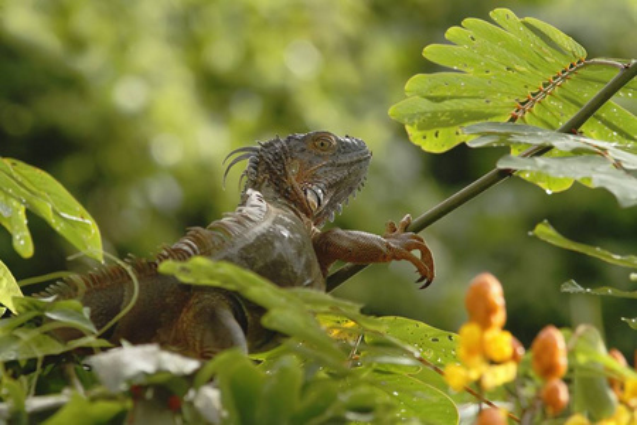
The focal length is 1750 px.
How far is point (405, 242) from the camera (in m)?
1.41
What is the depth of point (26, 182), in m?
1.16
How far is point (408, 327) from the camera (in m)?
1.30
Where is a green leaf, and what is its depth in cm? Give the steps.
Location: (265, 296)
Endpoints: (164, 261), (346, 353)
Size in the image = sqrt((346 - 164)^2 + (353 - 261)^2) = 204 px
Actual size: about 11.1 cm
Depth = focal length * actual size / size in the image = 1750 * 11.1 / 204 = 95.2 cm
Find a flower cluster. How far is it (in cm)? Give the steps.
Location: (484, 339)
Endpoints: (483, 388), (489, 274)
Size in the image = sqrt((489 - 483)^2 + (388 - 274)^2) = 114 px
Actual size: about 5.9 cm
Depth = focal length * actual size / size in the image = 1750 * 5.9 / 114 = 90.6 cm
